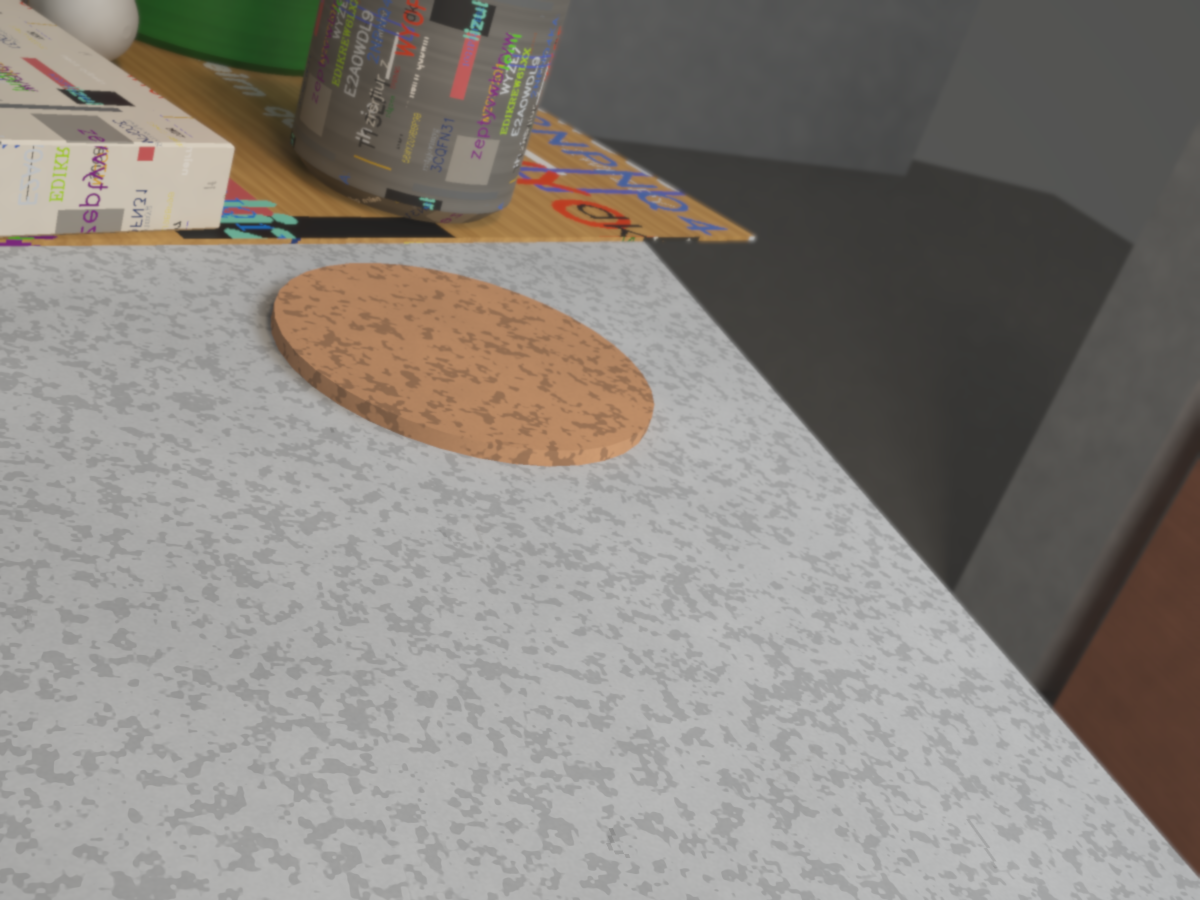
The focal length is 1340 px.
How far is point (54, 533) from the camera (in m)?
0.22
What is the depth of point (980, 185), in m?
5.98
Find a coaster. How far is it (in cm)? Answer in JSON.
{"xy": [461, 364], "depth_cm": 31.4}
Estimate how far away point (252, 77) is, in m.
0.48
